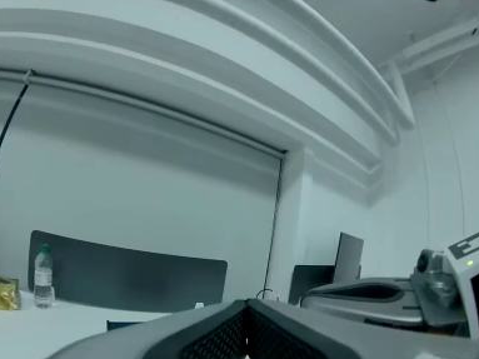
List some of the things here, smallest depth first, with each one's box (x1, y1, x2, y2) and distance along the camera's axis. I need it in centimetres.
dark grey desk divider: [28, 230, 228, 313]; 58.2 cm
black computer monitor: [333, 233, 364, 283]; 106.7 cm
dark grey desk divider: [289, 265, 335, 305]; 108.8 cm

